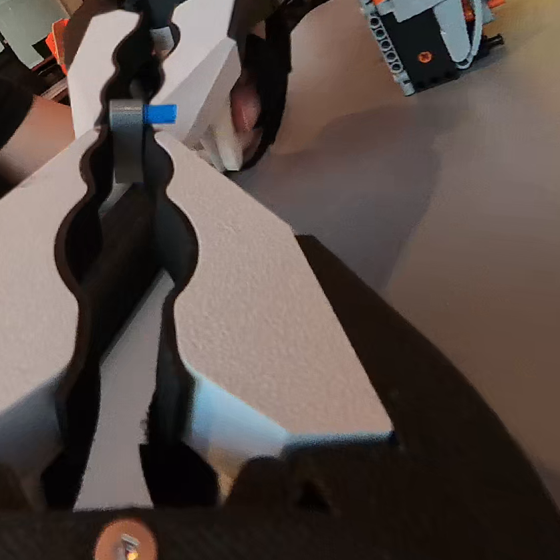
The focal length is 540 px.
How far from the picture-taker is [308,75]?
50.0 cm

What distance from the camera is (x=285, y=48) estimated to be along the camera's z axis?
0.872 feet

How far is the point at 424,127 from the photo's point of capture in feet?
1.04

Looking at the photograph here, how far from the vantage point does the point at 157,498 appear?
196 mm

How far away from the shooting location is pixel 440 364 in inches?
3.32

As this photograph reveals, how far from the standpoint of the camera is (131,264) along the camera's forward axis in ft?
1.01

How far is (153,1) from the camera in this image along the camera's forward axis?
0.22 metres

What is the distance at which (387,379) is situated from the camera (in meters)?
0.08
